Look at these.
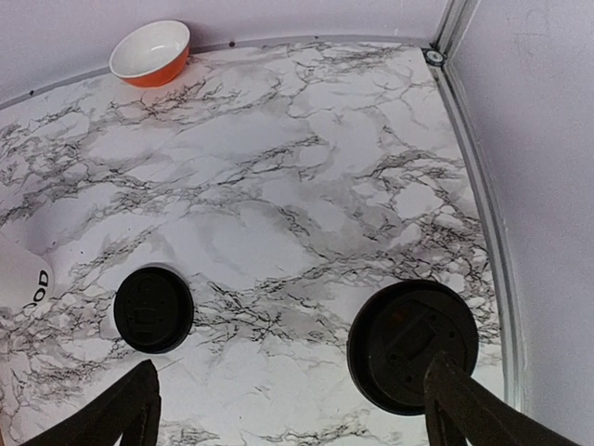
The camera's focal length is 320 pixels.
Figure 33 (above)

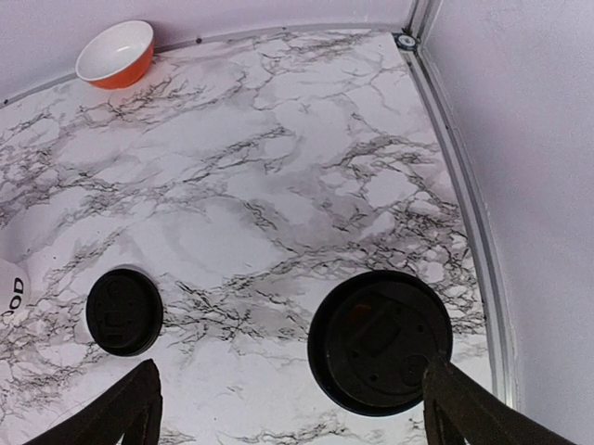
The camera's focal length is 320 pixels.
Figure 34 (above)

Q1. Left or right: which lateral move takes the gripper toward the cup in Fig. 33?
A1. left

